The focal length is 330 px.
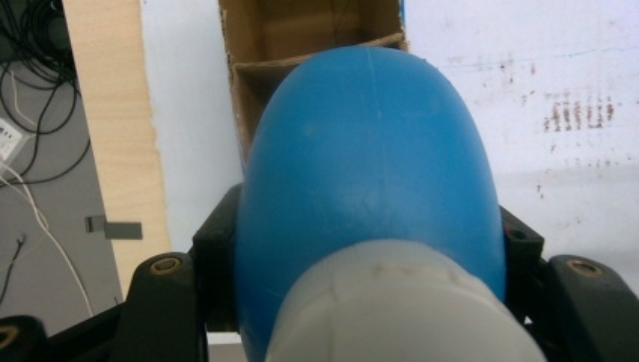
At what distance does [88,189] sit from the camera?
1.051m

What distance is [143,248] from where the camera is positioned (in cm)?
39.8

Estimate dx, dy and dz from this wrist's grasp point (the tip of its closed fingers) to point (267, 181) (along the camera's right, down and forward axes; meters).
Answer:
(-0.021, -0.008, -0.044)

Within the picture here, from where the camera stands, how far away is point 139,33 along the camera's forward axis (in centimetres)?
34.9

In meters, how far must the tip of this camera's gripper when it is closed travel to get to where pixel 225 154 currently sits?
0.284

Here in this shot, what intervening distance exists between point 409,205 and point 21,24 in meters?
1.365

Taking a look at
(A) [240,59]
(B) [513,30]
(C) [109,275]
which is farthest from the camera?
(C) [109,275]

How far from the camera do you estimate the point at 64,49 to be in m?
0.985

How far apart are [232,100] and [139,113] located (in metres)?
0.240

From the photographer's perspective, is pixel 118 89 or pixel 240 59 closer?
pixel 240 59

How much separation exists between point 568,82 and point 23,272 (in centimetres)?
153.9

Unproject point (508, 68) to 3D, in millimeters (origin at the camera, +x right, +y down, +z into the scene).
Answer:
(202, -122, 348)

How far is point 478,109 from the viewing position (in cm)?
35.6

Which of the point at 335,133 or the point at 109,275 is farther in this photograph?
the point at 109,275

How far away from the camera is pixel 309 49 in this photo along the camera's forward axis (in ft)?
1.117

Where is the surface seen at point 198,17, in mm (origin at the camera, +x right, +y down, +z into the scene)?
(-128, -173, 342)

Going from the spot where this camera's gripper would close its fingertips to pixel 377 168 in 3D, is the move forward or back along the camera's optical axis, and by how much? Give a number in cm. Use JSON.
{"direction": "back", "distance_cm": 4.9}

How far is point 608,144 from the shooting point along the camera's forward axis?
1.177 feet

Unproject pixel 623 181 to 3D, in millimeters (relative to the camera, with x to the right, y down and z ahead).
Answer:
(342, -1, 366)

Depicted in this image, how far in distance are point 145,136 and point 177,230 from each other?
0.115 m

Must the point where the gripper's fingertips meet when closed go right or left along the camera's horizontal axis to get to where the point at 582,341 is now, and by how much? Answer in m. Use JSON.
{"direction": "right", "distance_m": 0.033}

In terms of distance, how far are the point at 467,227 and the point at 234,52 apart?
0.172 meters

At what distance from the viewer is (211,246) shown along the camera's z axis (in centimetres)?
7.4

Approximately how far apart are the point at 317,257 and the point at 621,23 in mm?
453

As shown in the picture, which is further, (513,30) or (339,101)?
(513,30)

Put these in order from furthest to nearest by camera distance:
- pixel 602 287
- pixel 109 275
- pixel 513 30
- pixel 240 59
pixel 109 275, pixel 513 30, pixel 240 59, pixel 602 287

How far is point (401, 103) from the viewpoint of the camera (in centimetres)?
6.9
